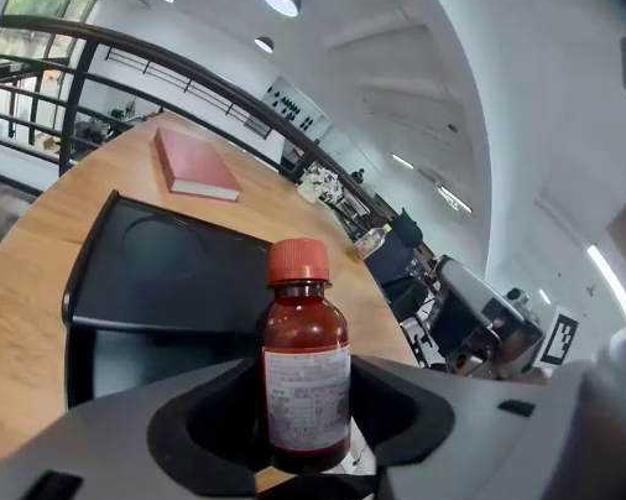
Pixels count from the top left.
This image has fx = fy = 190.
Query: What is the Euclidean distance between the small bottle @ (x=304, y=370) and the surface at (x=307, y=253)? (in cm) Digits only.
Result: 5.1
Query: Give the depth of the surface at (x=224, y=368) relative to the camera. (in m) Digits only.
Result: 0.065
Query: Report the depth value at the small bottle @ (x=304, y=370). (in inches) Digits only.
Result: 2.5
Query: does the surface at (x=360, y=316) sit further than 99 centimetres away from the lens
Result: No
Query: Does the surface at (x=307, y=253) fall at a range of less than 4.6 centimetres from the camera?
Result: No
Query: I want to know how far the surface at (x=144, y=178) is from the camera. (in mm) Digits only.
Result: 262
